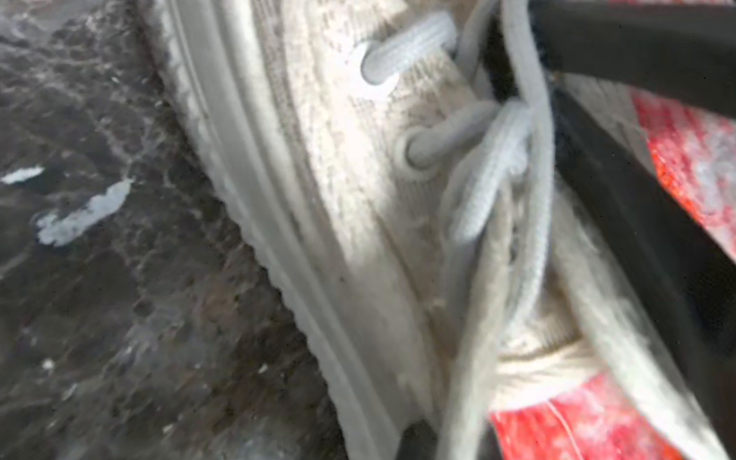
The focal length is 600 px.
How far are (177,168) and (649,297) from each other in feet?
0.321

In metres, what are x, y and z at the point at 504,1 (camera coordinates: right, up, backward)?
(0.024, 0.038, -0.101)

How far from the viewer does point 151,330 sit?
13.4cm

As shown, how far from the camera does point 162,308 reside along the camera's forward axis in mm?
135

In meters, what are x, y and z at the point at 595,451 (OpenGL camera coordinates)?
(0.047, -0.040, -0.128)

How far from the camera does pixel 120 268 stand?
0.433 feet

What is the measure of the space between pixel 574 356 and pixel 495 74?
5.1cm

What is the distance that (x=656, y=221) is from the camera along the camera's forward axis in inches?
3.79

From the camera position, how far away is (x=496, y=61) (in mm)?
104

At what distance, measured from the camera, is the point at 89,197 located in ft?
0.425

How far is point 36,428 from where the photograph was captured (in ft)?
0.417

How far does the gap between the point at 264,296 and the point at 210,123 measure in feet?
0.151

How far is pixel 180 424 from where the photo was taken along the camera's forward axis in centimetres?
13.7

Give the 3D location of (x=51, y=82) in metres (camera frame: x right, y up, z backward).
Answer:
(-0.063, 0.029, -0.127)

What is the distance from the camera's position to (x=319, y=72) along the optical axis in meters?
0.095
